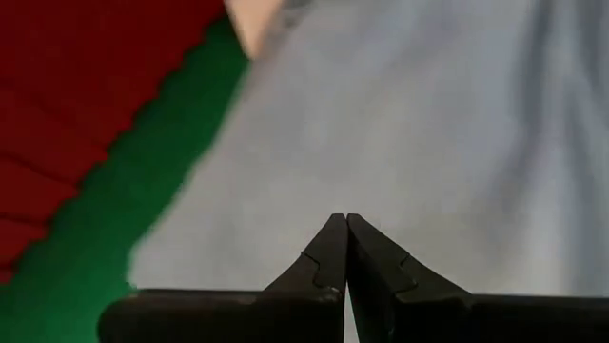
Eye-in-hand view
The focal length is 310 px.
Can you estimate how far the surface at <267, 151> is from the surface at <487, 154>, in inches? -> approximately 6.0 inches
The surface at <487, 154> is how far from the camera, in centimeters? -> approximately 20.7 centimeters
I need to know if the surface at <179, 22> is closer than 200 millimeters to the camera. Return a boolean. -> false
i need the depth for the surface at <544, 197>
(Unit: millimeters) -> approximately 190 millimeters
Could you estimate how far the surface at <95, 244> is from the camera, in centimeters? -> approximately 21.0 centimeters
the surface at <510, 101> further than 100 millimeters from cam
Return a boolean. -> true
